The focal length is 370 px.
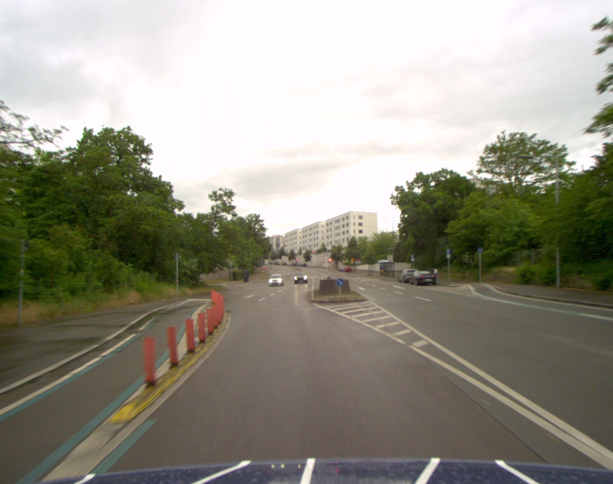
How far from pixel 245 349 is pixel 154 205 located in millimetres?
22536

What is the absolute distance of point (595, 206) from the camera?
16.9 m

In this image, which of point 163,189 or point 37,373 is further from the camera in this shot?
point 163,189

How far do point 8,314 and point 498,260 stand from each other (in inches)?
1352

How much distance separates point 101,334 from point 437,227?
56.6 m

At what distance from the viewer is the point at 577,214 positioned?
70.7ft

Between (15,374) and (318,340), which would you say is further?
(318,340)

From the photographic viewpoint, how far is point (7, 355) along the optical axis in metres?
7.72

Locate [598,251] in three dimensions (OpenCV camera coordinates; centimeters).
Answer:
(1625, 56, 2019)

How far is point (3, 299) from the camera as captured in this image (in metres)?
13.2

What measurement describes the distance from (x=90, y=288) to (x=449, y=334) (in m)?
16.1

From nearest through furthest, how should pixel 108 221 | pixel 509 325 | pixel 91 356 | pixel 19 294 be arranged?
pixel 91 356 → pixel 509 325 → pixel 19 294 → pixel 108 221

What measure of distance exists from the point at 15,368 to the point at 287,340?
5.38 metres

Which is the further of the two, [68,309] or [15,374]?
[68,309]

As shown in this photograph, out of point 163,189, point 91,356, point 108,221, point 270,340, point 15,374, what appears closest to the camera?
point 15,374

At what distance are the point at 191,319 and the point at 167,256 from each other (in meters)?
17.5

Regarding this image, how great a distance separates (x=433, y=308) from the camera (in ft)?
48.9

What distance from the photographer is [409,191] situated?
53.3 m

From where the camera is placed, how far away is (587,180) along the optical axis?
800 inches

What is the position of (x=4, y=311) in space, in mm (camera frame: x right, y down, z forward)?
(-9813, 2295, 11958)

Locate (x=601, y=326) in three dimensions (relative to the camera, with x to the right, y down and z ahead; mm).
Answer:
(7971, 2285, 9623)

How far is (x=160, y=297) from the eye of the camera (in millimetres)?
23694

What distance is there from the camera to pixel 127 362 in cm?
704
